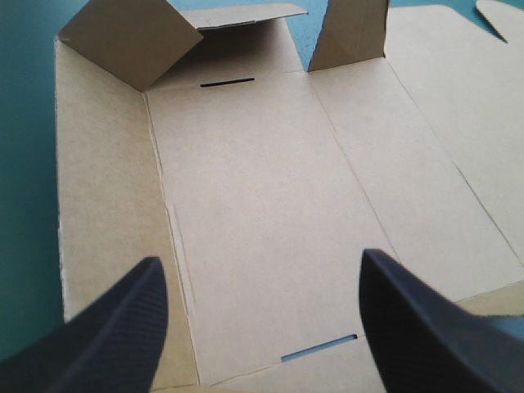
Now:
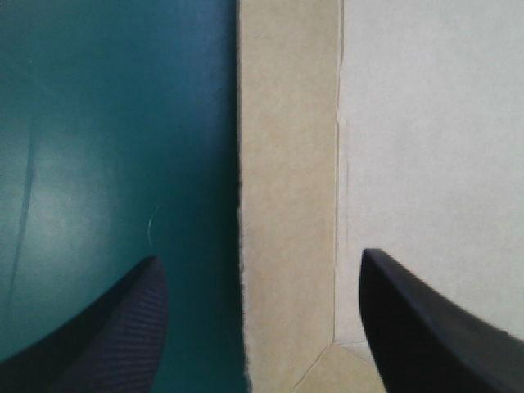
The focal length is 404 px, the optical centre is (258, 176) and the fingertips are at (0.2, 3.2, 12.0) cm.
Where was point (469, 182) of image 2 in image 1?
[276, 226]
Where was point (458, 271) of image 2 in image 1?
[293, 292]
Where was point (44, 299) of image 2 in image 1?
out of view
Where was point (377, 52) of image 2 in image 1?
[185, 163]
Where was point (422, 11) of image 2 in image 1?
[209, 138]
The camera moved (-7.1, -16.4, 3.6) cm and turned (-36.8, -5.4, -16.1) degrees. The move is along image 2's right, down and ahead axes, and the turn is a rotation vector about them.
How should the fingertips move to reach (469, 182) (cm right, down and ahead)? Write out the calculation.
In image 1: (276, 226)
Lens distortion: small
Corrected for the turn = (276, 226) rotated by (36.8, 5.4, 16.1) degrees = (345, -42)
Parallax in y = -42 - 182 = -224 px
Pixels from centre = -42 - 176 = -218 px
Depth = (focal length · move down - pixels from centre · move ahead) / parallax = (404 · (-16.4) - (-218) · 3.6) / (-224) = (-6625.6 - (-784.8)) / (-224) = -5840.8 / (-224) = 26.1 cm
Right of the camera = (x - centre x) · depth / focal length = (469 - 258) · 26.1 / 404 = 13.6 cm
Down from the camera = (y - centre y) · depth / focal length = (182 - 176) · 26.1 / 404 = 0.4 cm
From the fingertips = (right, down, depth) - fingertips = (13.6, 0.4, 26.1) - (0.2, 3.2, 12.0) = (13.4, -2.8, 14.1) cm
If I closed now, would that point be between the fingertips? no
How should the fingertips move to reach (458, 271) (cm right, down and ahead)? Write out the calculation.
In image 1: (293, 292)
Lens distortion: small
Corrected for the turn = (293, 292) rotated by (36.8, 5.4, 16.1) degrees = (337, 37)
Parallax in y = 37 - 271 = -234 px
Pixels from centre = 37 - 176 = -139 px
Depth = (focal length · move down - pixels from centre · move ahead) / parallax = (404 · (-16.4) - (-139) · 3.6) / (-234) = (-6625.6 - (-500.4)) / (-234) = -6125.2 / (-234) = 26.2 cm
Right of the camera ≈ 12.8 cm
Down from the camera ≈ 6.1 cm
From the fingertips = (right, down, depth) - fingertips = (12.8, 6.1, 26.2) - (0.2, 3.2, 12.0) = (12.6, 2.9, 14.2) cm
If I closed now, would that point be between the fingertips? no
